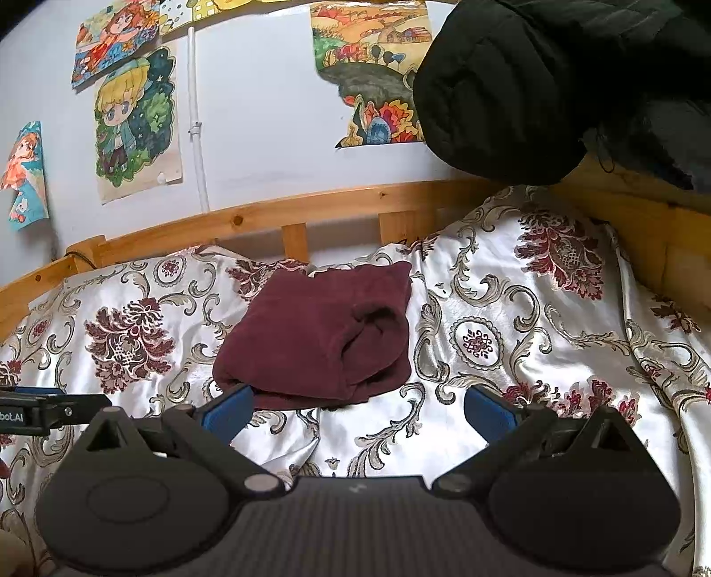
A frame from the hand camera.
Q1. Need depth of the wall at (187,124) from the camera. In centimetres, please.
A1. 57.9 centimetres

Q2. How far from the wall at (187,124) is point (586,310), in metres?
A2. 0.826 metres

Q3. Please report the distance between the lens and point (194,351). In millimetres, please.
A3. 446 millimetres

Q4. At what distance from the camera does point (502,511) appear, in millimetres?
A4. 46 millimetres

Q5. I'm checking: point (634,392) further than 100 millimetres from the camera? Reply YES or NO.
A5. YES

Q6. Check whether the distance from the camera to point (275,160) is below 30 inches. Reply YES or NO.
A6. YES

